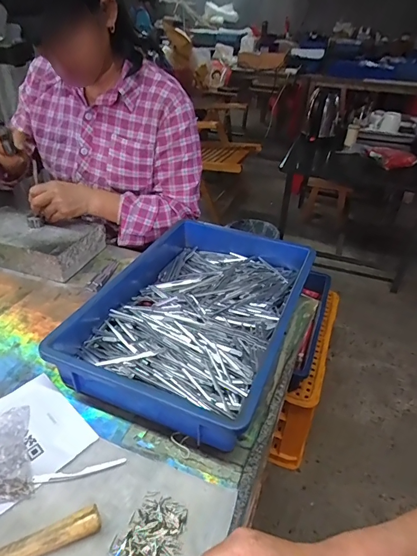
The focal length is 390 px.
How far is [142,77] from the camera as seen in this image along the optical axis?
2.548ft

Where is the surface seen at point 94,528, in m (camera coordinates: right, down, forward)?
(-0.115, 0.252, 0.393)

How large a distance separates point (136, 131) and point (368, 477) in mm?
978

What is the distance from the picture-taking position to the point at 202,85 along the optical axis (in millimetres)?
2131

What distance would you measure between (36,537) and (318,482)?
0.776 metres

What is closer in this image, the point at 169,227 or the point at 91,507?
the point at 91,507

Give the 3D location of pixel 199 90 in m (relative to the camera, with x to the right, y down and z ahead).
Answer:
(-0.048, -1.026, 2.139)

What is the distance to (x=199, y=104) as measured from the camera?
2281 mm

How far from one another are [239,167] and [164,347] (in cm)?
139.4

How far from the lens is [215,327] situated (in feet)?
1.986

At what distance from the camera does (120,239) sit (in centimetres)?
84.4

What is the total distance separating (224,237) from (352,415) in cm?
70.1

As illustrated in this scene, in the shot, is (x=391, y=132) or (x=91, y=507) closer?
(x=91, y=507)

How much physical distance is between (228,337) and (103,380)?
0.197 meters

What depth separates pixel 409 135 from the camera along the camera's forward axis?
150.6 cm

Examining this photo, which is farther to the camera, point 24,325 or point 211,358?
point 24,325

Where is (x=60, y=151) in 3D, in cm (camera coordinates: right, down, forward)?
(-32.6, -28.0, 86.4)

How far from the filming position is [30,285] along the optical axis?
722 millimetres

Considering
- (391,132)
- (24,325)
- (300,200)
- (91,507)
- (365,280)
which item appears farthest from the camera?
(300,200)

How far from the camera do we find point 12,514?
0.410 metres

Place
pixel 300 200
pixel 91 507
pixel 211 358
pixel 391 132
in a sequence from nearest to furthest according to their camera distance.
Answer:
pixel 91 507
pixel 211 358
pixel 391 132
pixel 300 200

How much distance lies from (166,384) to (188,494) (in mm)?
127

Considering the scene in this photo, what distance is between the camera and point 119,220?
32.03 inches
